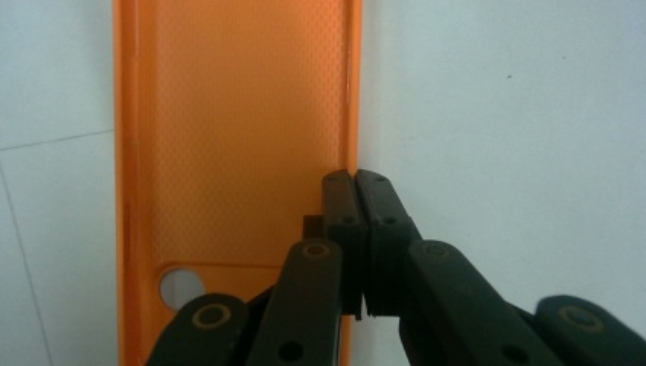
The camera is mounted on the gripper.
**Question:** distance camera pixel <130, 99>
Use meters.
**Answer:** 0.096

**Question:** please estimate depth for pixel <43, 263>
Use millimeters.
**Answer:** 119

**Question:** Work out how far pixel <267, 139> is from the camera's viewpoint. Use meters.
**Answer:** 0.098

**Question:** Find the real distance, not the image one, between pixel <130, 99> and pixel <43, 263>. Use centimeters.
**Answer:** 7.4

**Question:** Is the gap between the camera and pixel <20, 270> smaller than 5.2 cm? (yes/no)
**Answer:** no

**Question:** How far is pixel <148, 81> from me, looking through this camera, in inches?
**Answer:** 3.8

